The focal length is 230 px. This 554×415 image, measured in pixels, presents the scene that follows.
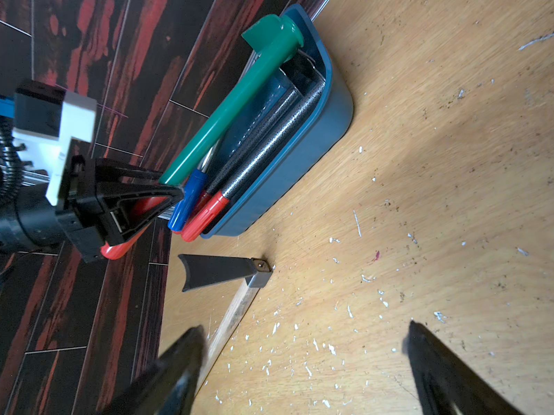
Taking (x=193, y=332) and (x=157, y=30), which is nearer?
(x=193, y=332)

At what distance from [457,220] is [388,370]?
0.139 metres

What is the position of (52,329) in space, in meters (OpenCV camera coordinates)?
(-0.583, 0.298, 0.674)

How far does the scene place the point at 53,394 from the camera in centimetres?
62.8

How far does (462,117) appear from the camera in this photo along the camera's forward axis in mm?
196

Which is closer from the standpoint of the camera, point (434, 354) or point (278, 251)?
point (434, 354)

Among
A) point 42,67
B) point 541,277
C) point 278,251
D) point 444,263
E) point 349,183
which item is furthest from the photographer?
point 42,67

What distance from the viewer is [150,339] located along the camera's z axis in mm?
781

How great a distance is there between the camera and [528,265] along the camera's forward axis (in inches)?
5.65

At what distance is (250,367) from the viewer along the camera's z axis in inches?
14.25

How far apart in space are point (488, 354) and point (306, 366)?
0.186m

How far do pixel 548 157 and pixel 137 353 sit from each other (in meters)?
0.962

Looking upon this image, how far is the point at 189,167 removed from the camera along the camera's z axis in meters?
0.297

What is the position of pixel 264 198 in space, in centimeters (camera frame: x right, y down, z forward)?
(-1.8, -1.4, 36.9)

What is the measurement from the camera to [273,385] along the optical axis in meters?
0.314

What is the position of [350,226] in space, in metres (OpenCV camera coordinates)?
(0.088, 0.020, 0.269)

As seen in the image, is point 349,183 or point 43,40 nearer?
point 349,183

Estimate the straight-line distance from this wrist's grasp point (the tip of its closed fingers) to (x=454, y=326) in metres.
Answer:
0.154

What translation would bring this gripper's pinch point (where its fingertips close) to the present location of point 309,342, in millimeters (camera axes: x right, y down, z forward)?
(31, 103, 185)

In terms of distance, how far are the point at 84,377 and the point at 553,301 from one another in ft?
3.069

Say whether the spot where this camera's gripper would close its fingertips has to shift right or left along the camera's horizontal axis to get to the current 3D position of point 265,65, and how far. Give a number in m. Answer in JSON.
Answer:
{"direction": "left", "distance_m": 0.022}

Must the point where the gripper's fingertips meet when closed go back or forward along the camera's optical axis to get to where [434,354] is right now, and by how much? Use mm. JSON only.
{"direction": "back", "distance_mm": 22}

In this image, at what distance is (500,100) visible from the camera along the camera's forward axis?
0.176 m

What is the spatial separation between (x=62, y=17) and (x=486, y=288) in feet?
2.301

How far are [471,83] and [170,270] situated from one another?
0.841 metres

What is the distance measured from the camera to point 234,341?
409 mm

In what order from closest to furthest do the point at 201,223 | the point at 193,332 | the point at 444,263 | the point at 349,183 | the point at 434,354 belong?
the point at 434,354 → the point at 193,332 → the point at 444,263 → the point at 349,183 → the point at 201,223
